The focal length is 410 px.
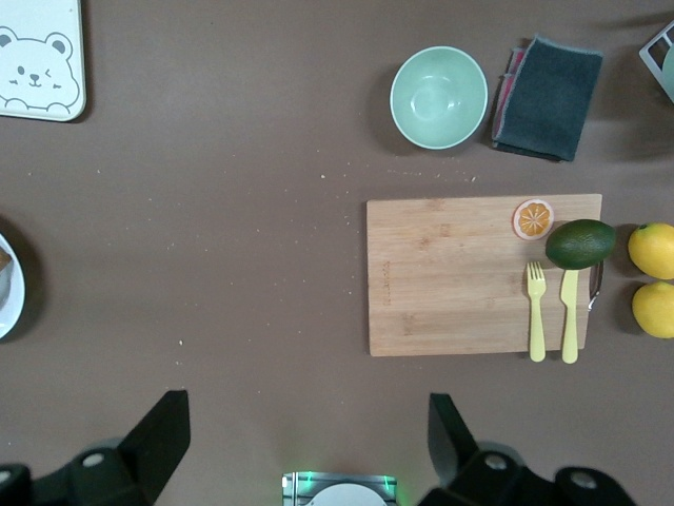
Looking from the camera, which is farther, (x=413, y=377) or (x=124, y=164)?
(x=413, y=377)

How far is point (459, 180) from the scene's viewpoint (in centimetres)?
56.9

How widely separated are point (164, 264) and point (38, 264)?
19.4 cm

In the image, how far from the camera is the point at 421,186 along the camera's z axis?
0.571m

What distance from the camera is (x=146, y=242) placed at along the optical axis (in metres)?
0.599

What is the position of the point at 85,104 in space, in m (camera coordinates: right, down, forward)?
(-0.348, -0.205, 0.553)

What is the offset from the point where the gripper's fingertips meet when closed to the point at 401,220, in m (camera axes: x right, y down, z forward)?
(0.098, -0.107, 0.407)

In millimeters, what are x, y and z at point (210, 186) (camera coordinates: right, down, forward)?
(-184, -97, 577)

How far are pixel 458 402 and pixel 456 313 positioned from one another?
158mm

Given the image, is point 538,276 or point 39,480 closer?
point 39,480

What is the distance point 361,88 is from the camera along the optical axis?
54.3 centimetres

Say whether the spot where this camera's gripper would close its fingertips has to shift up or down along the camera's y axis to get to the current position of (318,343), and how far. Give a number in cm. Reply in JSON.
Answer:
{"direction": "down", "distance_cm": 7.7}

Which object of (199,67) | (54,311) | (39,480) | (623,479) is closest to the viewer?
(39,480)

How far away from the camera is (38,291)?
61.9 cm

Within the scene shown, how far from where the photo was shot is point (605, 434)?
0.661 metres

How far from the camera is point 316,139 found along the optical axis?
55.9 centimetres

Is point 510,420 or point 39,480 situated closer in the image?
point 39,480

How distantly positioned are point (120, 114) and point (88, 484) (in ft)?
1.887

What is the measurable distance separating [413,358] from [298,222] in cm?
27.5

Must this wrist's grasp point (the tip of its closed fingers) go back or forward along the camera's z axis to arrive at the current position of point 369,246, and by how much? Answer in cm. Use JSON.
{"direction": "forward", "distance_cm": 41.8}

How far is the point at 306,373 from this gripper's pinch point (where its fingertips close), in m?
0.499

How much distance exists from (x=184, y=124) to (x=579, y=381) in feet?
2.323

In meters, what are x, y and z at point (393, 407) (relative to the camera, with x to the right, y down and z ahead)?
(0.086, 0.246, 0.655)

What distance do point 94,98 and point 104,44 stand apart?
0.071 metres

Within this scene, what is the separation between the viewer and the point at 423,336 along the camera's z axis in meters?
0.612

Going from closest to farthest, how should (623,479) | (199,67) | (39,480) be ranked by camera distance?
(39,480) → (199,67) → (623,479)

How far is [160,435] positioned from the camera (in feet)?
0.412
